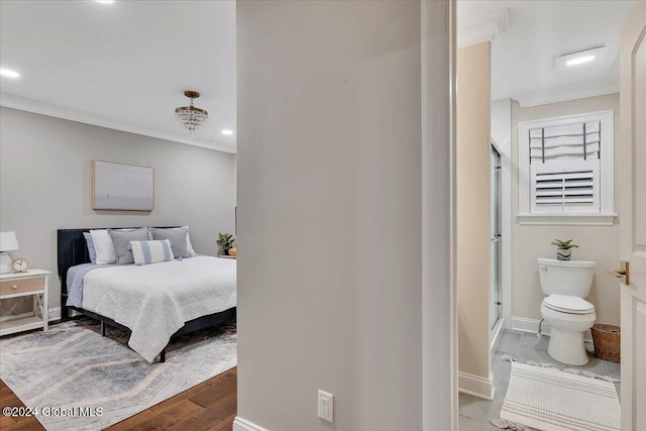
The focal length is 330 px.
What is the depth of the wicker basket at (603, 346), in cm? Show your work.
Edge pixels: (605, 324), (605, 361)
Real span: about 30.2 cm
Span in pixels = 361 - 324 = 37 px
Depth = focal length * real span / span in pixels = 330 * 30.2 / 37 = 269.4 cm
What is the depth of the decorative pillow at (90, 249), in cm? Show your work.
Edge pixels: (86, 231), (94, 264)
Real span: about 39.9 cm
Span in pixels = sqrt((94 - 86)^2 + (264 - 231)^2) = 34 px
Depth = focal length * real span / span in pixels = 330 * 39.9 / 34 = 387.3 cm
